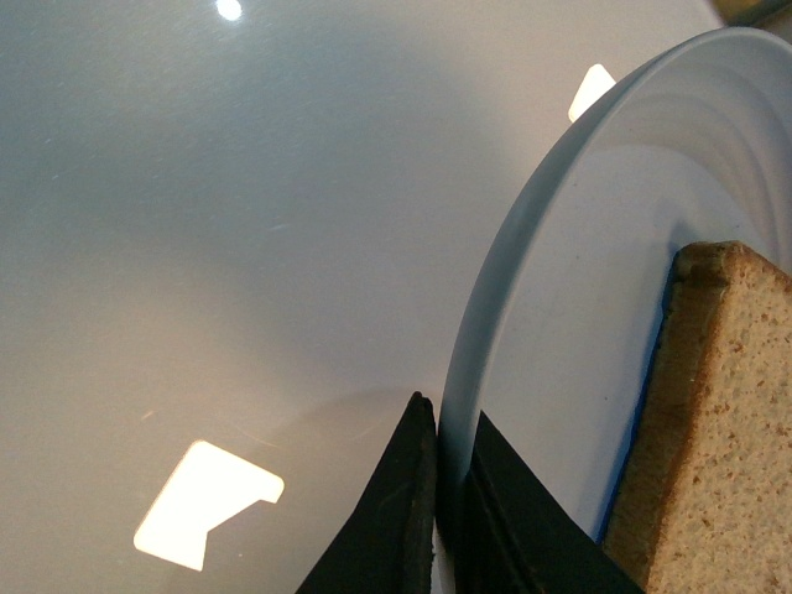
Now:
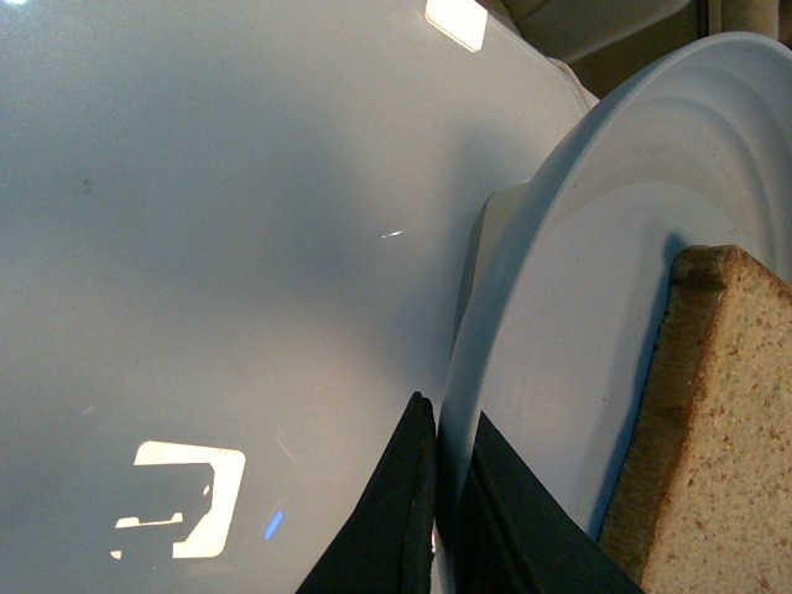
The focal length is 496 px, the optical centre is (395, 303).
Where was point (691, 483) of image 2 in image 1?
moved
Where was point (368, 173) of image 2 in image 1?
hidden
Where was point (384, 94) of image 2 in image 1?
hidden
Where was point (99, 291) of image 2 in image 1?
hidden
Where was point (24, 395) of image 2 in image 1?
hidden
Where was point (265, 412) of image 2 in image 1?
hidden
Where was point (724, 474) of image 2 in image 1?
moved
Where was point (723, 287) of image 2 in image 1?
moved
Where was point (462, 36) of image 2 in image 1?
hidden
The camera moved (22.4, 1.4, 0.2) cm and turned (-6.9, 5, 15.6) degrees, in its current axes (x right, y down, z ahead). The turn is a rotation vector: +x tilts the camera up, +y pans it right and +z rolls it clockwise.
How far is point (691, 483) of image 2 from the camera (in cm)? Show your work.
Match in image 1: it moved, so can't triangulate
Estimated depth ≈ 13.2 cm
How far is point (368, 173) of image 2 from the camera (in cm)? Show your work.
Match in image 1: hidden, so can't triangulate
Estimated depth ≈ 45.9 cm
